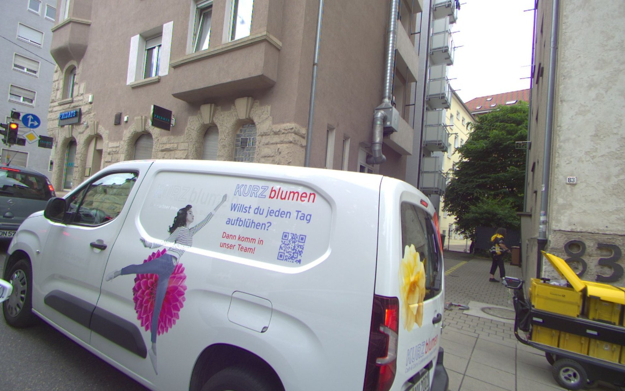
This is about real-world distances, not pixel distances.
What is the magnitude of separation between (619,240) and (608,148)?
126 cm

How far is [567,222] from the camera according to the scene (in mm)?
4799

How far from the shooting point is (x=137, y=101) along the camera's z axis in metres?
11.5

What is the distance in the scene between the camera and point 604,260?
174 inches

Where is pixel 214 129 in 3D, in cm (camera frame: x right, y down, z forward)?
(-299, -216, 962)

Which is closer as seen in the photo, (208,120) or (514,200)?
(208,120)

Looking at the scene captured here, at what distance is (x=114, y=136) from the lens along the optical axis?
1214 centimetres

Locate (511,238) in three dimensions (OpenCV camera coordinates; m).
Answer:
(10.86, 1.80, 17.61)

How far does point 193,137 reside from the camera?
381 inches

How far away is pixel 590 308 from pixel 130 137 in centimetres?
1310

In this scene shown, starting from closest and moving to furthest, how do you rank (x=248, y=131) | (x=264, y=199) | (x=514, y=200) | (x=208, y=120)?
(x=264, y=199) < (x=248, y=131) < (x=208, y=120) < (x=514, y=200)

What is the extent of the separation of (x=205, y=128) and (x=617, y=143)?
9.22 m

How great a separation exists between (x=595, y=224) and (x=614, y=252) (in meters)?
0.42

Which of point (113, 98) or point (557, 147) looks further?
point (113, 98)

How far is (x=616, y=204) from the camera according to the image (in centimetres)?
452

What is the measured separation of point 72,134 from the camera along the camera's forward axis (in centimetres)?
1401

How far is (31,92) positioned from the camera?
28962mm

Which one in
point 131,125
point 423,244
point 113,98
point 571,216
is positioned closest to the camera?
point 423,244

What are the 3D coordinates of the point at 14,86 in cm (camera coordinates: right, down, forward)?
(-2608, -982, 2794)

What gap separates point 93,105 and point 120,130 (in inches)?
102

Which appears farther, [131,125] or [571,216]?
[131,125]

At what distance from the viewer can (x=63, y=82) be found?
49.1 feet

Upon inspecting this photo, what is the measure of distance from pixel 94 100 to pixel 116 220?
13.3 m
